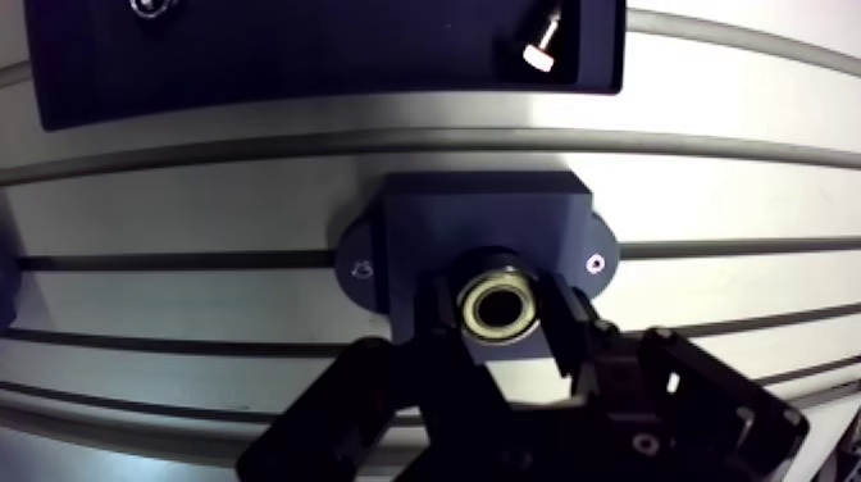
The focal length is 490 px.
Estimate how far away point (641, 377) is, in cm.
10.4
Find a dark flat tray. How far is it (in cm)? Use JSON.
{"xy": [322, 53], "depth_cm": 16.2}
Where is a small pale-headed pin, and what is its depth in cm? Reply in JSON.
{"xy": [543, 41], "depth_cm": 14.8}
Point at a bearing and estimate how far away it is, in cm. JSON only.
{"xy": [500, 308], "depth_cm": 17.8}
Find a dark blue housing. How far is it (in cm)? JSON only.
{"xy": [474, 224], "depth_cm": 17.3}
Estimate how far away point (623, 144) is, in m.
0.188
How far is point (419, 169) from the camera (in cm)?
18.8
